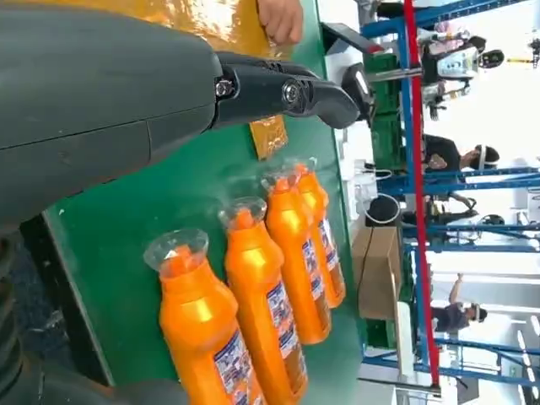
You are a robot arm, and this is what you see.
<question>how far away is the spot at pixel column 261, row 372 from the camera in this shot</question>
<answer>44.5 cm</answer>
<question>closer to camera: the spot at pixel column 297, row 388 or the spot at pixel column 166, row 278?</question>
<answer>the spot at pixel column 166, row 278</answer>
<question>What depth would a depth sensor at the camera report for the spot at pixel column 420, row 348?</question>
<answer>303.1 cm</answer>
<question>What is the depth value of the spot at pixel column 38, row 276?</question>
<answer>27.5 cm</answer>
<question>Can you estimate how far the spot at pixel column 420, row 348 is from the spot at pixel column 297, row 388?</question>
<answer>299.6 cm</answer>
